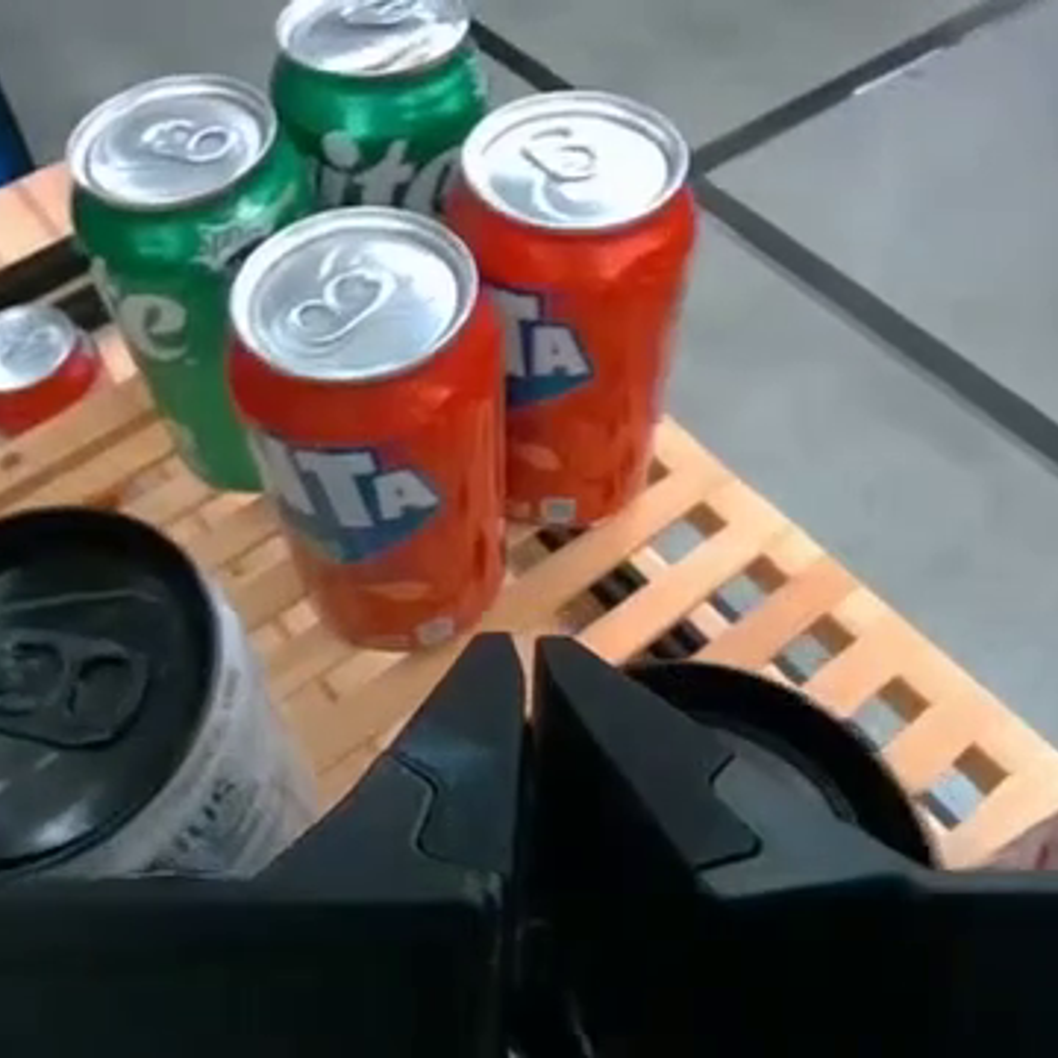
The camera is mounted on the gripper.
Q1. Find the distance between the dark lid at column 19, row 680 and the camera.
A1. Depth: 12.6 cm.

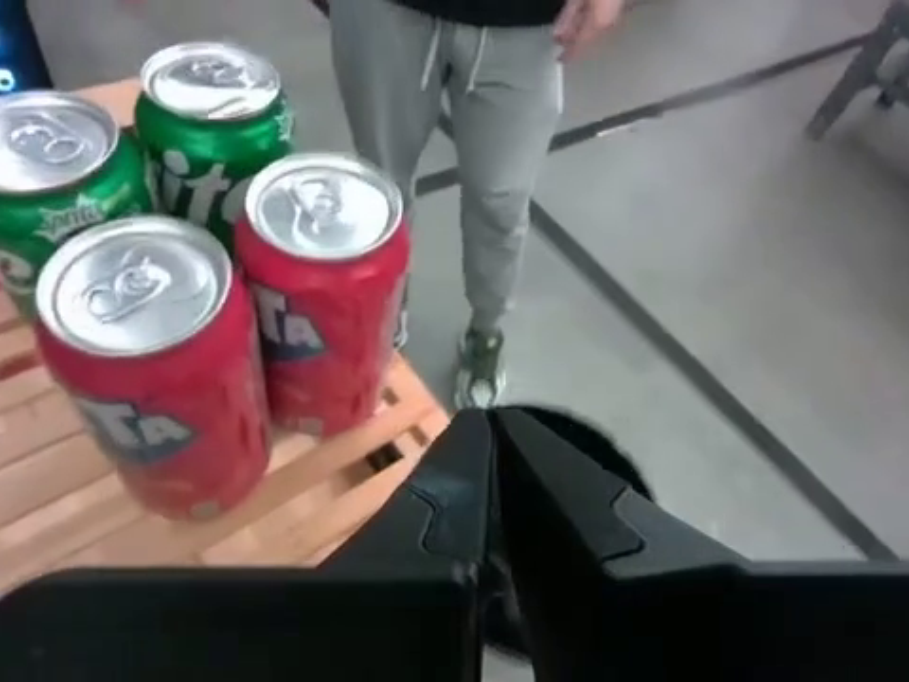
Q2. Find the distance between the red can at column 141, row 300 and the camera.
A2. Depth: 18.1 cm.

